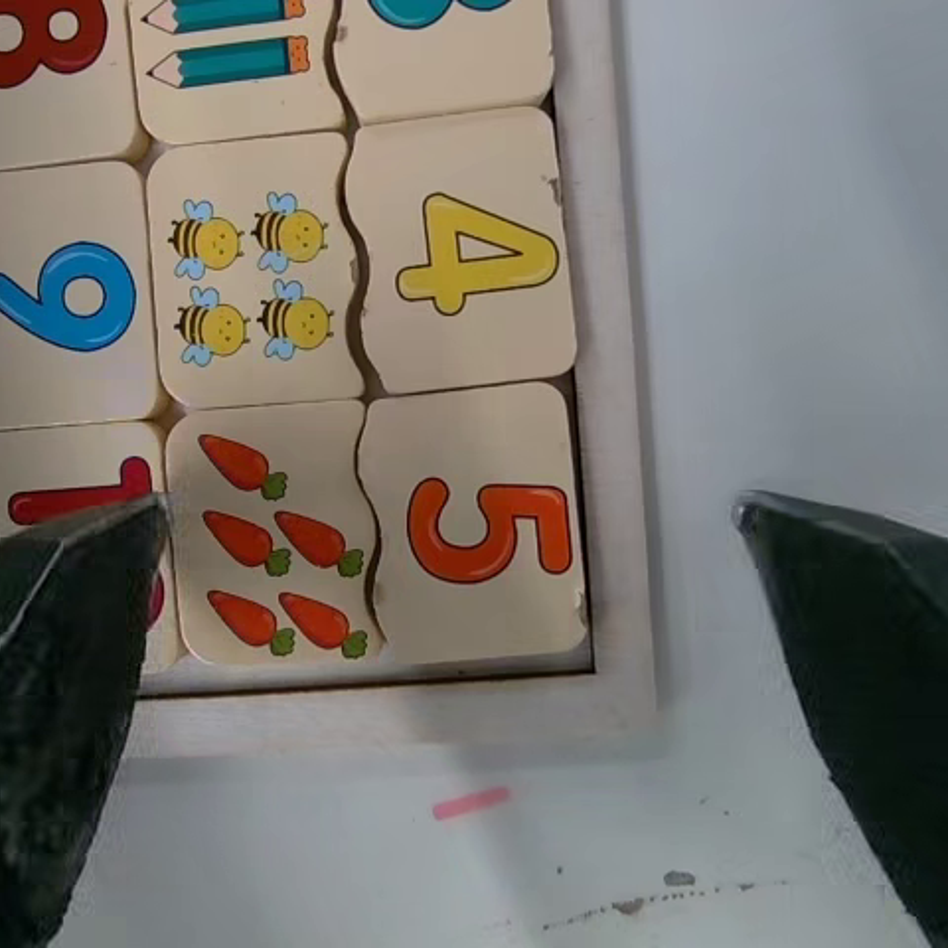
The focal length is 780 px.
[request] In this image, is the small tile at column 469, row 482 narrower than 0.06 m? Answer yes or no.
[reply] yes
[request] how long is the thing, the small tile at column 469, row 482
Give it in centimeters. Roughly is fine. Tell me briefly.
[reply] Lengthwise, the small tile at column 469, row 482 comes in at around 4 cm.
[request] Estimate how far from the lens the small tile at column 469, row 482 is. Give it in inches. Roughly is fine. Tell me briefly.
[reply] From the lens, the small tile at column 469, row 482 is about 4 in away.
